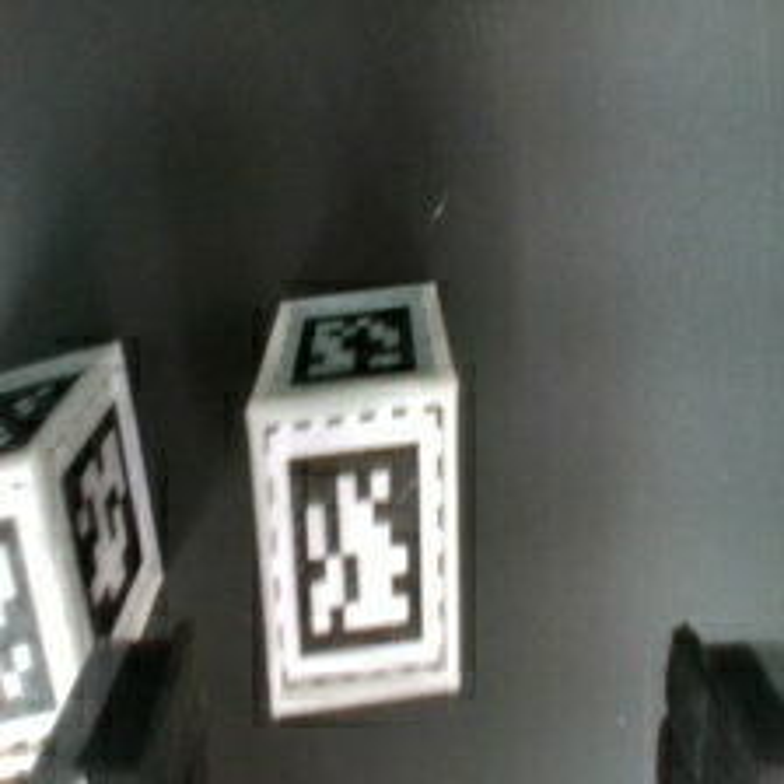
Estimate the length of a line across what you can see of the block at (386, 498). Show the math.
Physical span ≈ 3.0 cm
Edges: (258, 508), (457, 493)
Span in the image = √((457 − 258)² + (508 − 493)²) = 200 px
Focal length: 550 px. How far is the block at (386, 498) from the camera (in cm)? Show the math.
Depth = focal length × physical span / span in the image = 550 × 3.0 / 200 = 8.2 cm
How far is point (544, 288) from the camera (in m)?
0.111
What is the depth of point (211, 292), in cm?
10.7
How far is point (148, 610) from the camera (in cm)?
11.2
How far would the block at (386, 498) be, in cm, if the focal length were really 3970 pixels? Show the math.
Depth = focal length × physical span / span in the image = 3970 × 3.0 / 200 = 59.5 cm
